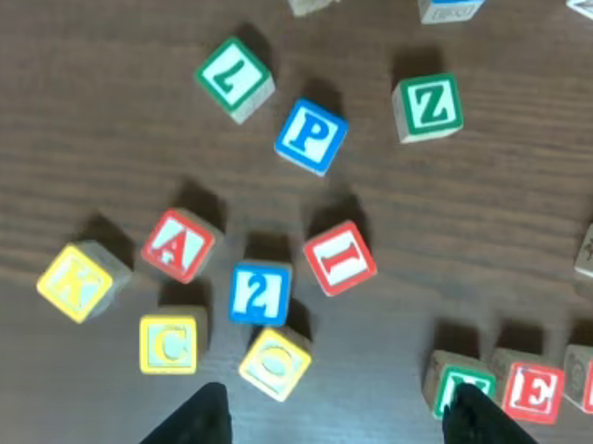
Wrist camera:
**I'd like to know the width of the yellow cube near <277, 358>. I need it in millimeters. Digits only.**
30

